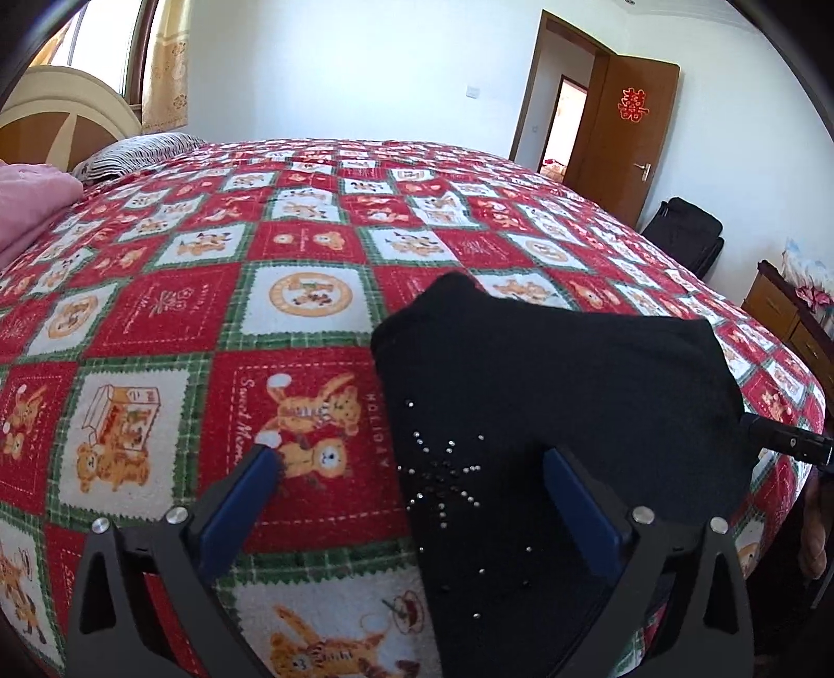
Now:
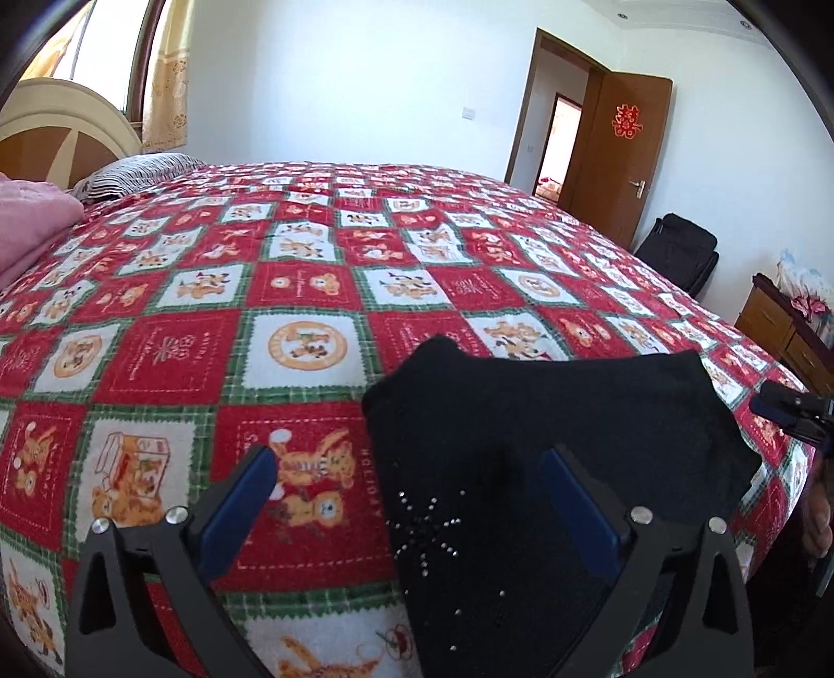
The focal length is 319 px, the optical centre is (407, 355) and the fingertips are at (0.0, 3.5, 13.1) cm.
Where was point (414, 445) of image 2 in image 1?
[426, 386]
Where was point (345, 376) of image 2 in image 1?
[350, 323]
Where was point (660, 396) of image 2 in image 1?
[669, 357]
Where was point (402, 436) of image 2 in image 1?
[413, 377]
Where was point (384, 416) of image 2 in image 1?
[393, 357]
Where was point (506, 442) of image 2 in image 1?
[521, 389]
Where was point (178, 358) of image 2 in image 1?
[174, 309]
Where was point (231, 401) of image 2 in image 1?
[228, 348]
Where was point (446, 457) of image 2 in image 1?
[461, 399]
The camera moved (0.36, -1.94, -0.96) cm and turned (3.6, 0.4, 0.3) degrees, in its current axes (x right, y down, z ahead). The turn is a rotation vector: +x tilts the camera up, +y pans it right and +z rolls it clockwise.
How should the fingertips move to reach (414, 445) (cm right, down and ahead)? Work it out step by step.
Match in image 1: (426, 386)
Lens distortion: small
With the camera's turn undone = (426, 386) rotated by (-3.6, -0.4, -0.3) degrees = (424, 406)
Disparity in y = 406 - 445 = -39 px
Pixels from centre = 406 - 355 = 51 px
Depth = (focal length * move down - pixels from centre * move ahead) / disparity = (319 * (-1.94) - 51 * (-0.96)) / (-39) = (-618.86 - (-48.96)) / (-39) = -569.9 / (-39) = 14.6 cm
Right of the camera = (x - centre x) * depth / focal length = (414 - 407) * 14.6 / 319 = 0.3 cm
Down from the camera = (y - centre y) * depth / focal length = (445 - 355) * 14.6 / 319 = 4.1 cm
From the fingertips = (right, down, depth) - fingertips = (0.3, 4.1, 14.6) - (0.0, 3.5, 13.1) = (0.3, 0.6, 1.5) cm
Would closing now pinch that exact spot? maybe
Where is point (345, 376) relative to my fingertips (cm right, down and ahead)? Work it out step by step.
Match in image 1: (350, 323)
Lens distortion: small
With the camera's turn undone = (350, 323) rotated by (-3.6, -0.4, -0.3) degrees = (348, 343)
Disparity in y = 343 - 376 = -33 px
Pixels from centre = 343 - 355 = -12 px
Depth = (focal length * move down - pixels from centre * move ahead) / disparity = (319 * (-1.94) - (-12) * (-0.96)) / (-33) = (-618.86 - 11.52) / (-33) = -630.38 / (-33) = 19.1 cm
Right of the camera = (x - centre x) * depth / focal length = (345 - 407) * 19.1 / 319 = -3.7 cm
Down from the camera = (y - centre y) * depth / focal length = (376 - 355) * 19.1 / 319 = 1.3 cm
From the fingertips = (right, down, depth) - fingertips = (-3.7, 1.3, 19.1) - (0.0, 3.5, 13.1) = (-3.7, -2.2, 6.0) cm
Would closing now pinch that exact spot? no
